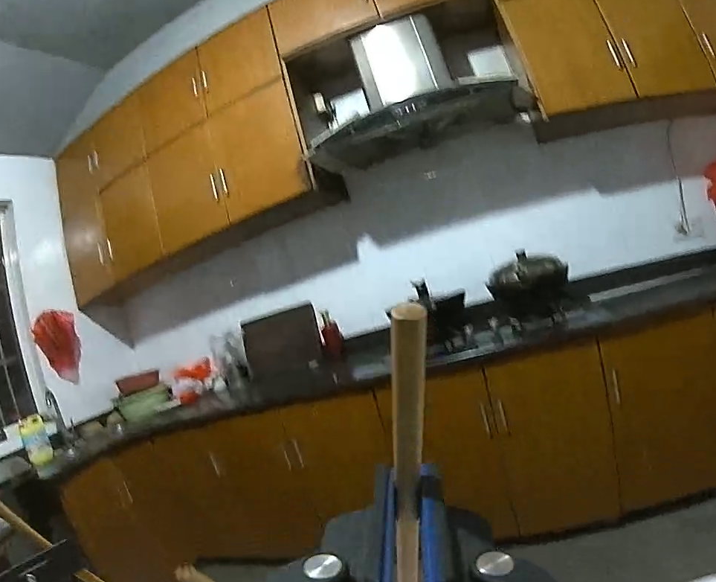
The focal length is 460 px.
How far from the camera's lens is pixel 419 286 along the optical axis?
1622 millimetres

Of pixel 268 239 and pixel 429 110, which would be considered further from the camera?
pixel 268 239

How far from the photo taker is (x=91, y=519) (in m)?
1.43

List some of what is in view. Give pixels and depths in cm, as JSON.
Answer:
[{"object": "wooden handle", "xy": [407, 394], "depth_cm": 9.5}]

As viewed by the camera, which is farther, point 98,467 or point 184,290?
point 184,290

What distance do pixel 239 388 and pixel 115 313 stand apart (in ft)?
3.62

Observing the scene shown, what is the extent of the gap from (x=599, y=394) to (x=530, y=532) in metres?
0.56

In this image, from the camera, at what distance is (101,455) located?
1.61 meters

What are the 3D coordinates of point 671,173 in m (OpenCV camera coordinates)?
(1.320, -0.573, 1.601)

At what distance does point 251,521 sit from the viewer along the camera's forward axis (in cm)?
173.4

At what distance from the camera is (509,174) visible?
1.85m

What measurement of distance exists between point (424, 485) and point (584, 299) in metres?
1.80

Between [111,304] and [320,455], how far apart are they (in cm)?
172.3

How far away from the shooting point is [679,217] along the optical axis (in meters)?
1.60

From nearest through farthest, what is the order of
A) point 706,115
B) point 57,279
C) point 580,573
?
point 580,573
point 706,115
point 57,279

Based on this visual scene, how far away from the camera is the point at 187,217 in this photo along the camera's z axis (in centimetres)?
196.3

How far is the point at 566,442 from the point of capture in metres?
1.30

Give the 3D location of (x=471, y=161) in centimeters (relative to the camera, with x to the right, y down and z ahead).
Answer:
(48.0, -57.9, 190.5)
